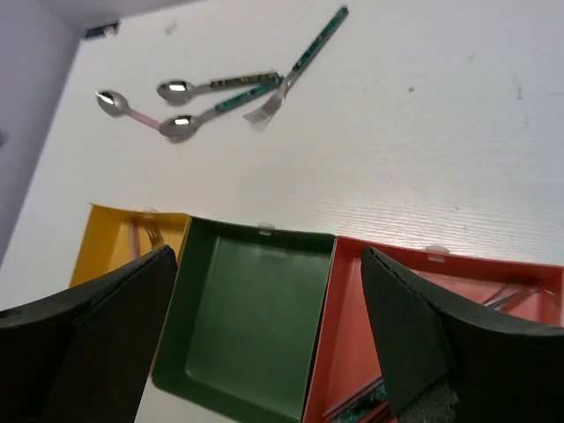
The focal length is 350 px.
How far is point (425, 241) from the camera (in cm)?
36.4
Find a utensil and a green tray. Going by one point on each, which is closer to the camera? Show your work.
Utensil: at (269, 109), depth ≈ 49.0 cm
Green tray: at (238, 343), depth ≈ 41.8 cm
Compare the depths: 41.8 < 49.0
Closer: green tray
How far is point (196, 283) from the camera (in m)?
0.441
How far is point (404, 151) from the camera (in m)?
0.398
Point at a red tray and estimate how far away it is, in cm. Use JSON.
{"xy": [345, 365], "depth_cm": 36.1}
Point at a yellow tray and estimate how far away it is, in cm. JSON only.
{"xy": [115, 231], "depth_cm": 53.6}
